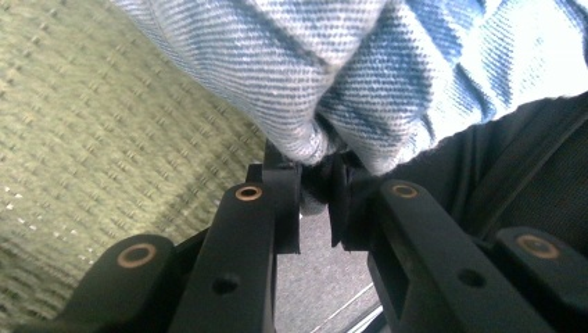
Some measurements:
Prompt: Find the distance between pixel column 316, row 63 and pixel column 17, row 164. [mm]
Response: 290

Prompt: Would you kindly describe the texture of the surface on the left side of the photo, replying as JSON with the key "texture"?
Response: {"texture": "woven-looking, with rows of small raised bumps"}

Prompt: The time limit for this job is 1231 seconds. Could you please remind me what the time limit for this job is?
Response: The time limit for this job is 1231 seconds.

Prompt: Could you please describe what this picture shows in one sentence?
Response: A dark robotic gripper is pinching a piece of light blue fabric above a greenish-yellow textured surface, with black material and a grey area also in view.

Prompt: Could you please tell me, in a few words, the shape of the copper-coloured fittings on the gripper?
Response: Round, like small rings

